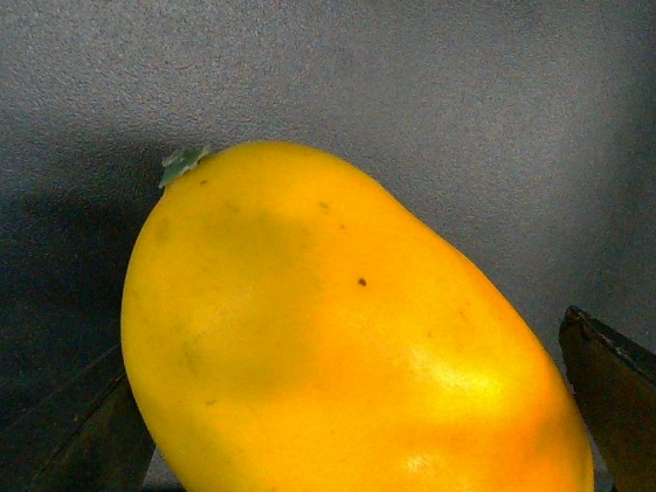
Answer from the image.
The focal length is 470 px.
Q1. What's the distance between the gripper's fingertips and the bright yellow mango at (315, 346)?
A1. The gap is 3.8 centimeters.

